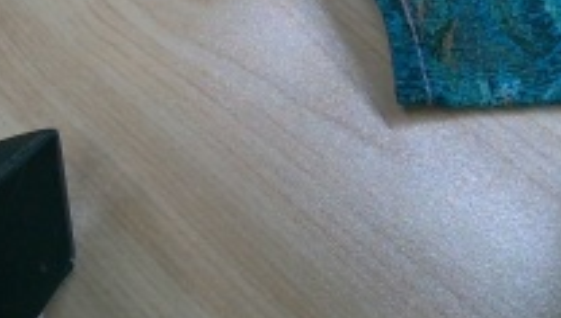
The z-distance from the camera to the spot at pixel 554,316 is 9 centimetres.
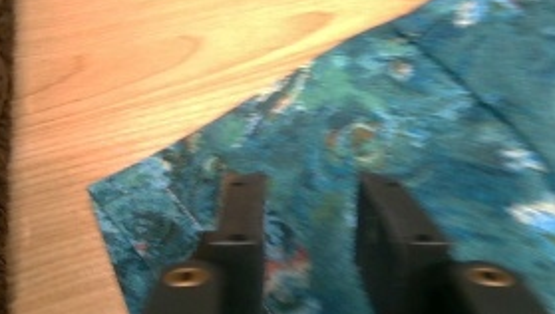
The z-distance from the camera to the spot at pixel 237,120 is 15 centimetres.
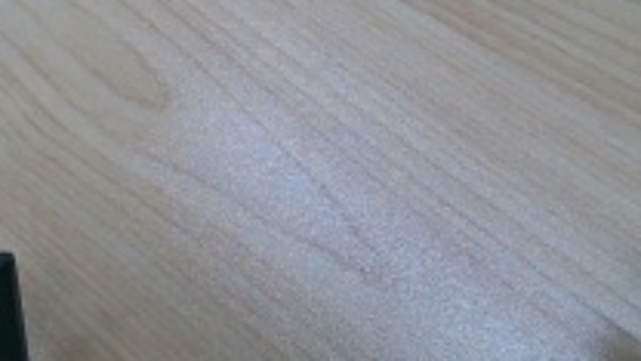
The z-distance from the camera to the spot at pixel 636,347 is 10 centimetres.
